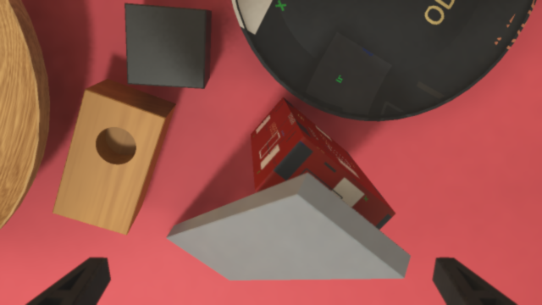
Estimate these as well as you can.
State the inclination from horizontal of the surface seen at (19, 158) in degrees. roughly 38 deg
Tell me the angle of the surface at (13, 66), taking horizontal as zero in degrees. roughly 30 deg
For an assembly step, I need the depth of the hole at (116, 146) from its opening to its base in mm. roughly 16 mm
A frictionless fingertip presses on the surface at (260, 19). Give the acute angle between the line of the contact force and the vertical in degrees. roughly 23 deg
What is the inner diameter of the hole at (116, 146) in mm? roughly 21 mm
